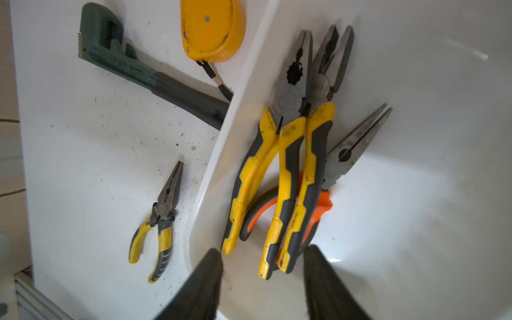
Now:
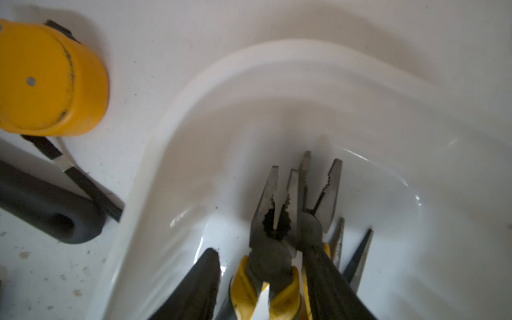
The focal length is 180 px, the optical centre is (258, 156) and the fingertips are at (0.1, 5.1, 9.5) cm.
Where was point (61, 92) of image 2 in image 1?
[224, 22]
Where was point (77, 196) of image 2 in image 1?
[226, 102]
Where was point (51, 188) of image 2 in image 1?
[212, 96]
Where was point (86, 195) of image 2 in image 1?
[227, 101]
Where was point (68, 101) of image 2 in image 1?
[229, 27]
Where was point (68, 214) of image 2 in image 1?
[223, 111]
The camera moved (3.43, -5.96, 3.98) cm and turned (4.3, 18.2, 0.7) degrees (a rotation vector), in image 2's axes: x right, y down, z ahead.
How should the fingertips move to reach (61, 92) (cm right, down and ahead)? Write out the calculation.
Same point in image 1: (224, 22)
Lens distortion: small
With the camera's turn undone = (224, 22) rotated by (-4.3, -18.2, -0.7) degrees = (161, 29)
Shift in x = 161 - 61 = 100 px
Pixels from centre = 161 - 258 = -97 px
Depth = (focal length * move right - pixels from centre * move ahead) / shift = (180 * 3.43 - (-97) * 3.98) / 100 = (617.4 - (-386.06)) / 100 = 1003.46 / 100 = 10.0 cm
Right of the camera ≈ -11.0 cm
Down from the camera ≈ -3.3 cm
Offset = (right, down, depth) - fingertips = (-11.0, -3.3, 10.0) - (0.1, 5.1, 9.5) = (-11.1, -8.4, 0.5) cm
Would closing now pinch that exact spot? no
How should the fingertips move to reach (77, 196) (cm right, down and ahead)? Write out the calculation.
Same point in image 1: (226, 102)
Lens distortion: small
With the camera's turn undone = (226, 102) rotated by (-4.3, -18.2, -0.7) degrees = (162, 112)
Shift in x = 162 - 77 = 85 px
Pixels from centre = 162 - 258 = -96 px
Depth = (focal length * move right - pixels from centre * move ahead) / shift = (180 * 3.43 - (-96) * 3.98) / 85 = (617.4 - (-382.08)) / 85 = 999.48 / 85 = 11.8 cm
Right of the camera ≈ -12.0 cm
Down from the camera ≈ 2.5 cm
Offset = (right, down, depth) - fingertips = (-12.0, 2.5, 11.8) - (0.1, 5.1, 9.5) = (-12.1, -2.6, 2.3) cm
Would closing now pinch that exact spot? no
